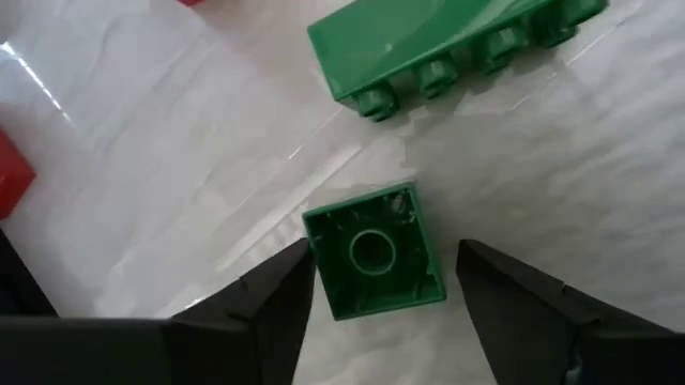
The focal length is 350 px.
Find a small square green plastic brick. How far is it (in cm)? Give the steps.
Pixel: (371, 247)
Endpoints: (358, 197), (390, 309)
Apparent span = sqrt((390 - 358)^2 + (309 - 197)^2) = 116 px
Physical span: about 3.4 cm
Depth = focal length * physical span / apparent span = 350 * 3.4 / 116 = 10.3 cm
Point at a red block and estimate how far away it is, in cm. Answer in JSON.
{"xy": [17, 174], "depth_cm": 16.0}
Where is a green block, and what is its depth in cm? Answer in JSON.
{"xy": [383, 37], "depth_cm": 8.8}
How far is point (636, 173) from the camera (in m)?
0.10
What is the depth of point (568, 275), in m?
0.10
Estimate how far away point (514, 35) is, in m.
0.08
